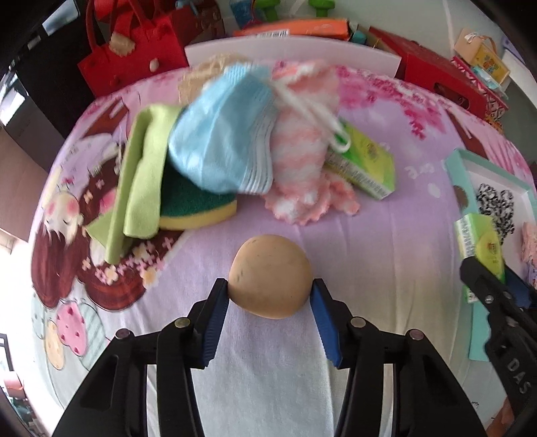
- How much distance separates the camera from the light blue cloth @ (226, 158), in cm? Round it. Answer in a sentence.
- Looking through the camera, the light blue cloth @ (226, 158) is about 11 cm away.
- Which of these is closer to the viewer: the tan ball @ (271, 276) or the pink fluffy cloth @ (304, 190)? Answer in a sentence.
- For the tan ball @ (271, 276) versus the pink fluffy cloth @ (304, 190), closer to the camera is the tan ball.
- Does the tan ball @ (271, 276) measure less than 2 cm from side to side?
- no
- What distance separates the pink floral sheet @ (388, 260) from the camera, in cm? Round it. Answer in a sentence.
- The distance between the lens and the pink floral sheet is 14 cm.
